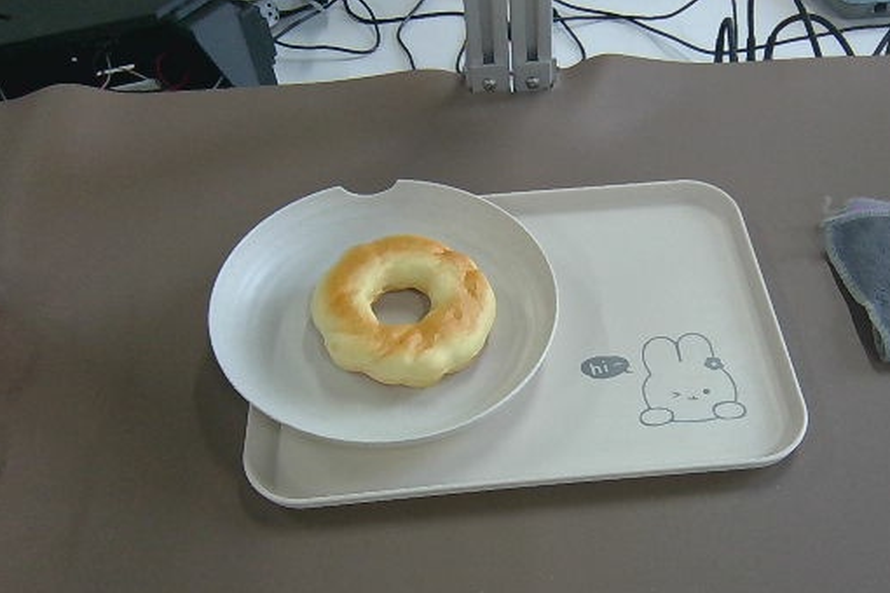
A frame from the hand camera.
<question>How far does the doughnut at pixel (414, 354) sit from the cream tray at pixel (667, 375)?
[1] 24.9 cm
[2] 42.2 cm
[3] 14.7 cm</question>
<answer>3</answer>
